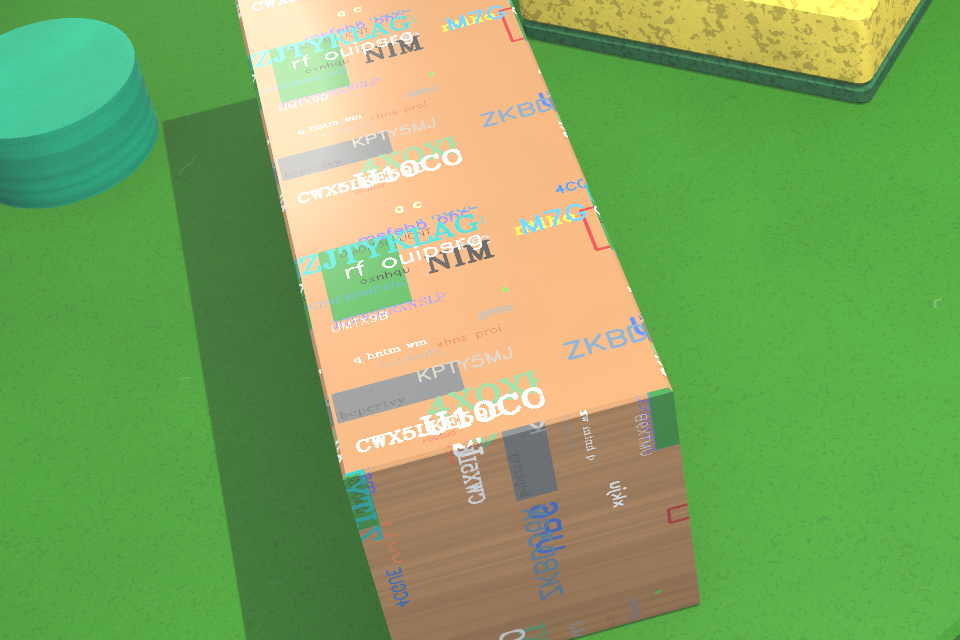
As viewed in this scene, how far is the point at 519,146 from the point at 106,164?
17.3 centimetres

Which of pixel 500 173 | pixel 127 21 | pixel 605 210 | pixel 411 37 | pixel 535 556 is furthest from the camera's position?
pixel 127 21

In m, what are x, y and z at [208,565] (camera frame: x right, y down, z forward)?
(-0.066, 0.059, 0.486)

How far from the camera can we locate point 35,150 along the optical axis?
0.582 meters

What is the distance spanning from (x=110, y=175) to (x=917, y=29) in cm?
24.3

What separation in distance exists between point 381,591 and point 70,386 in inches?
5.84

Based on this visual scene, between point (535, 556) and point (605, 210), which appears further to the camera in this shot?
point (605, 210)

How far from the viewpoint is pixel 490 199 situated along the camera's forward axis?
0.458m

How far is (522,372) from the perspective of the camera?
0.416 meters

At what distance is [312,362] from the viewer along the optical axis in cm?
53.1

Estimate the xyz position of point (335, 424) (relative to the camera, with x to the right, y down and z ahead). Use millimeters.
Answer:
(-30, 22, 413)

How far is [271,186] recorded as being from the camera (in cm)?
58.8

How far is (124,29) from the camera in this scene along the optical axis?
66.0cm

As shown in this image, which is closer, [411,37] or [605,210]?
[411,37]

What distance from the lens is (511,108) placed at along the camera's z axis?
0.481 m

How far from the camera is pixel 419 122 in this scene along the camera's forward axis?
0.482 m

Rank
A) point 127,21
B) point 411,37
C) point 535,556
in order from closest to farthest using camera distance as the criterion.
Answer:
1. point 535,556
2. point 411,37
3. point 127,21

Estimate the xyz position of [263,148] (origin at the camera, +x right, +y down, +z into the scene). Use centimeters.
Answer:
(-6.5, -5.1, 60.2)

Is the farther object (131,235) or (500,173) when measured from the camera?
(131,235)

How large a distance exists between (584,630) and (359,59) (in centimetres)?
15.5

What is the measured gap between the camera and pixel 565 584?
0.439 meters

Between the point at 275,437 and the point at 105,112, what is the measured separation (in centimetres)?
12.9

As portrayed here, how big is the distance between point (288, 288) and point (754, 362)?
5.22 inches
